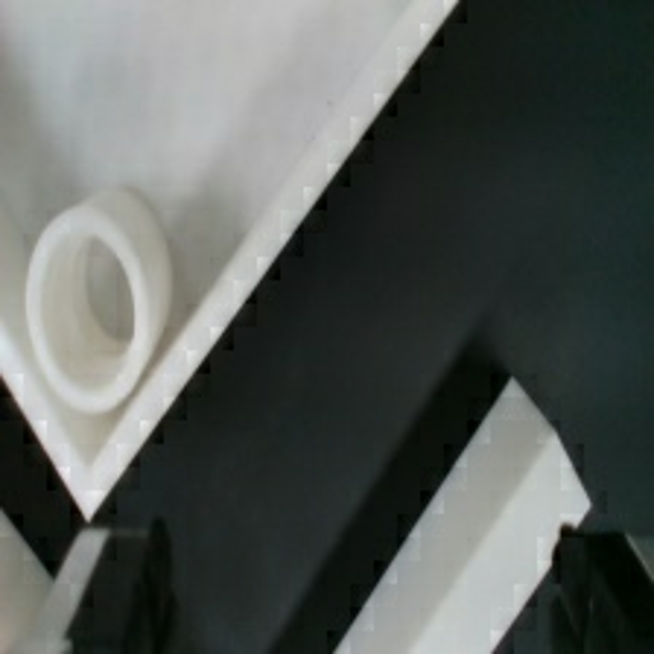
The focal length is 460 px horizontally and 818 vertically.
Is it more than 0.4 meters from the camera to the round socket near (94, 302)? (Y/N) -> N.
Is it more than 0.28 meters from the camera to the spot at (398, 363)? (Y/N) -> N.
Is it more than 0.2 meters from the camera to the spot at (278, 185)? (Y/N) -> N.
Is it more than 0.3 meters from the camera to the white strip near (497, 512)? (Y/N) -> N.
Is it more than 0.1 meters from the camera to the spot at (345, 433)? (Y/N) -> Y.
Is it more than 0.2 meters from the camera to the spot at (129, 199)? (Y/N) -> N.
